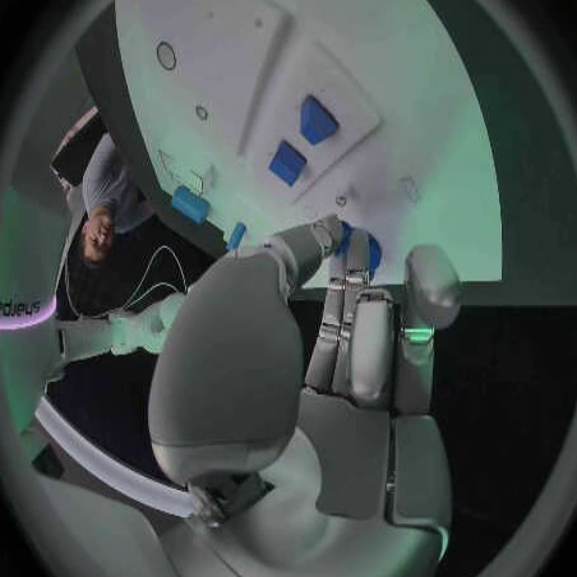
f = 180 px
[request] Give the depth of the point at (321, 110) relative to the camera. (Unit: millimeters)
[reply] About 78 mm from the camera.
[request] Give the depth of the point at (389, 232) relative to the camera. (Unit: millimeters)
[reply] About 145 mm from the camera.
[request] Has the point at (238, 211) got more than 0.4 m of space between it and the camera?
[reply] no
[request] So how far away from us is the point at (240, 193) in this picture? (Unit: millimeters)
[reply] Around 203 mm.
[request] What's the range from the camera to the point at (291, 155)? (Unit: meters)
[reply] It's about 0.111 m away.
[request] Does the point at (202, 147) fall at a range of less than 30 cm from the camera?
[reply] yes
